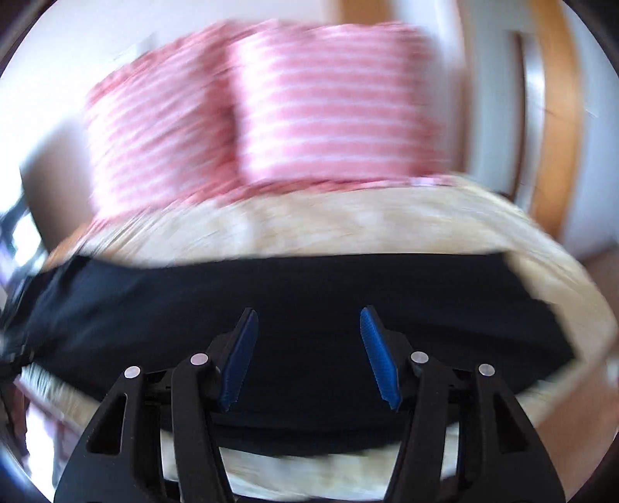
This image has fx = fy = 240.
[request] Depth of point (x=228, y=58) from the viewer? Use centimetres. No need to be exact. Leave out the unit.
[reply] 39
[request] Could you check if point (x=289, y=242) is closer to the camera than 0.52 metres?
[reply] yes
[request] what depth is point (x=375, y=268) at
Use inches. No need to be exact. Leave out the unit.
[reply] 9
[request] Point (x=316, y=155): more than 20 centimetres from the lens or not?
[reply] yes
